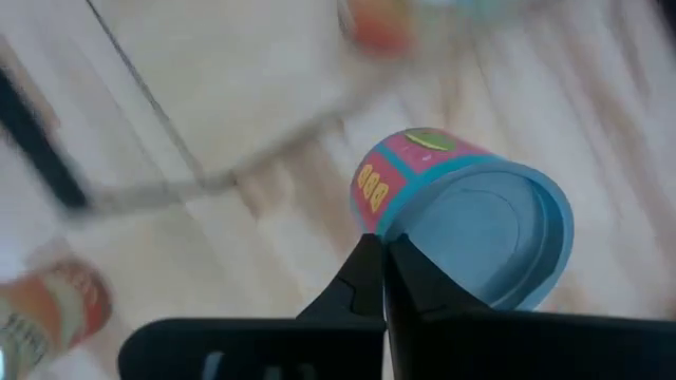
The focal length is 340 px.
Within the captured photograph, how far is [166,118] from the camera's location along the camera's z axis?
0.265 meters

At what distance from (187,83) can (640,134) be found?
362mm

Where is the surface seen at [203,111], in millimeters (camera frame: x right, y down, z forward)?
(-97, -56, 238)

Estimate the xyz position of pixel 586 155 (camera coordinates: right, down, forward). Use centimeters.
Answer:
(20.4, -3.0, 28.2)

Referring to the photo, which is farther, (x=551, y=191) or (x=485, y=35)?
(x=485, y=35)

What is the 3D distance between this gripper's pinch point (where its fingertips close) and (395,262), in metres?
0.028

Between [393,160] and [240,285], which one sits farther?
[240,285]

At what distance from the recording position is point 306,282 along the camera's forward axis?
279 mm

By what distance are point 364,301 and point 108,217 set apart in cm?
28.0

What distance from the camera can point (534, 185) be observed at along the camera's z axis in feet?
0.368

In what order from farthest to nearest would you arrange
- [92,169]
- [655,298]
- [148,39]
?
1. [655,298]
2. [92,169]
3. [148,39]

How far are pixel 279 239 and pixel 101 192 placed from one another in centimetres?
14.5

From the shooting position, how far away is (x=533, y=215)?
121 mm

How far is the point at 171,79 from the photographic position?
236mm

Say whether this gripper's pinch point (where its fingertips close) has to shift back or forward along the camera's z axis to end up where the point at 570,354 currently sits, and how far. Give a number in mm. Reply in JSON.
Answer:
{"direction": "back", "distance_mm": 74}

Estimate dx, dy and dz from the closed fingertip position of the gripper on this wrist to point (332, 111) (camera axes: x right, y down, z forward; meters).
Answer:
(-0.018, -0.073, 0.124)

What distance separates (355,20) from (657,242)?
1.032 ft

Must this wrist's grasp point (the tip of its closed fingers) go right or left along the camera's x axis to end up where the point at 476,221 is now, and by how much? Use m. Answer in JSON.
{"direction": "right", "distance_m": 0.036}

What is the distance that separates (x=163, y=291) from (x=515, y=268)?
0.262 meters

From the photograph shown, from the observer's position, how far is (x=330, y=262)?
27.9cm

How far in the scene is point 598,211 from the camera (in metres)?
0.286

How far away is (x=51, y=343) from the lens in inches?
8.38

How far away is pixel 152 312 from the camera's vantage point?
275mm

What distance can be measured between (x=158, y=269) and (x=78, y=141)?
119mm

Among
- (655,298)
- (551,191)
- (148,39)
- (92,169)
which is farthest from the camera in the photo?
(655,298)

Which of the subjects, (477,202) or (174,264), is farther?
(174,264)

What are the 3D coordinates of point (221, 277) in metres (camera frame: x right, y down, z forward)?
(-0.098, 0.069, 0.276)
